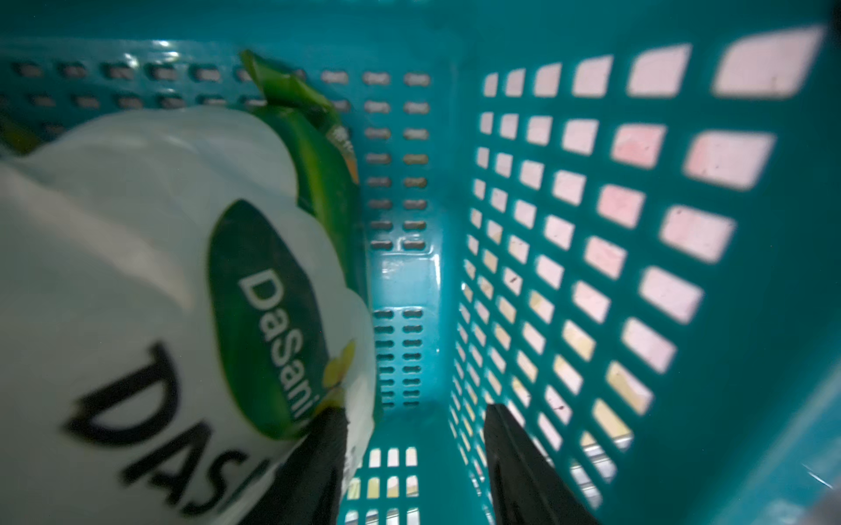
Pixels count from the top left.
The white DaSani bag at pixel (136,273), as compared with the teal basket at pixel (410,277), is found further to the left in the image.
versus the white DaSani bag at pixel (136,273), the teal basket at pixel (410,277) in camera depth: farther
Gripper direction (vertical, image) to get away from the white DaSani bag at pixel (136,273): down.
